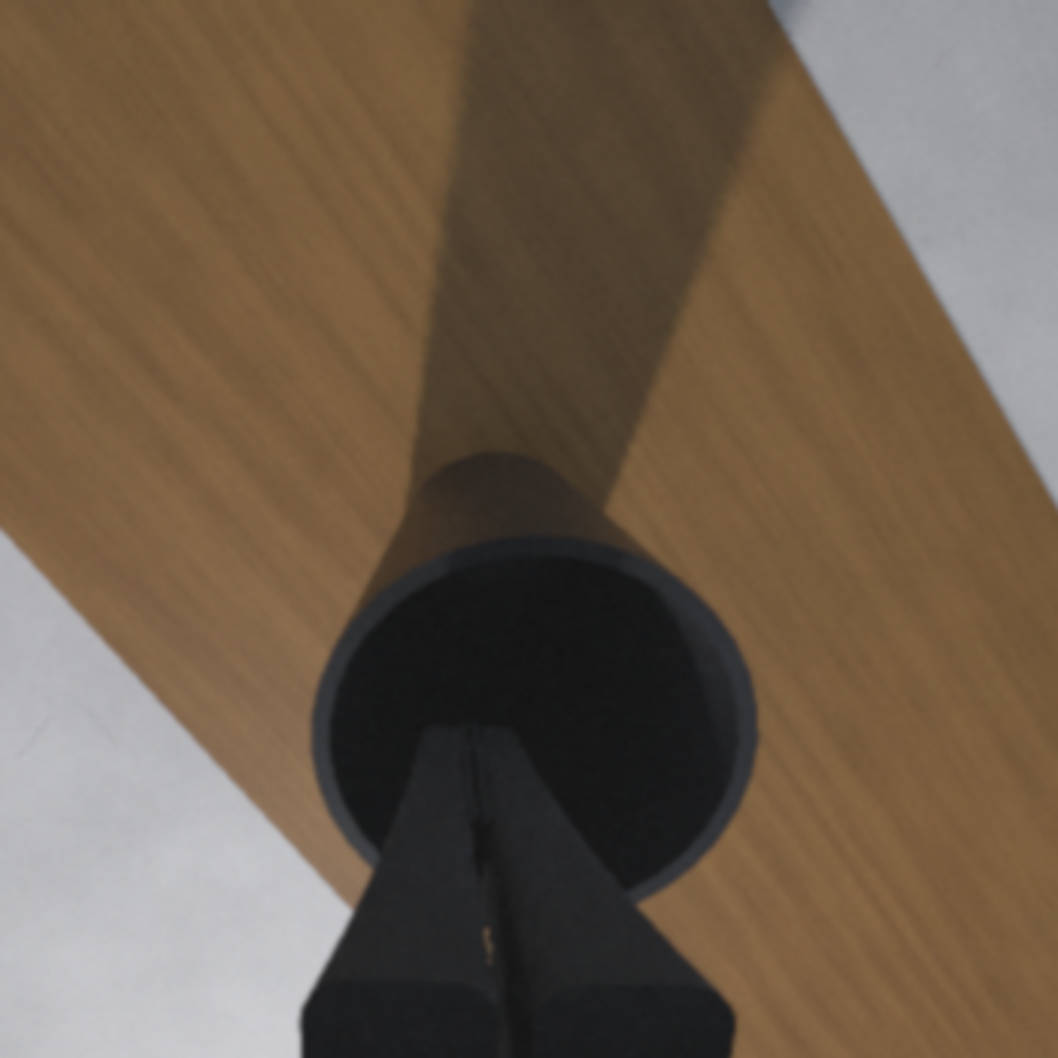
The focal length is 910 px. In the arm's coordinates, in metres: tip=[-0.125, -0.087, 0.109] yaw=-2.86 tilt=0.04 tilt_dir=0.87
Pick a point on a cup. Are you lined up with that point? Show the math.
Cup: pixel (541, 671)
Going straight down, the gripper lands at: (457, 570)
Offset right in the image ≈ 0.020 m
Offset up in the image ≈ -0.015 m
Image right, in the arm's axes = (cos(yaw), sin(yaw)) = (cos(-2.86), sin(-2.86)) = (-0.961, -0.278)
Image up, in the arm's axes = (-sin(yaw), cos(yaw)) = (0.278, -0.961)
Move = offset right · image right + offset up · image up = 0.020 · (-0.961, -0.278) + (-0.015) · (0.278, -0.961) = (-0.023, 0.009) m
New position = tip + move = (-0.125, -0.087) + (-0.023, 0.009) = (-0.148, -0.078) m
Distance to move = √((-0.023)² + 0.009²) = 0.025 m
Lined up (within 0.02 m)? 0.025 ≥ 0.02, so no
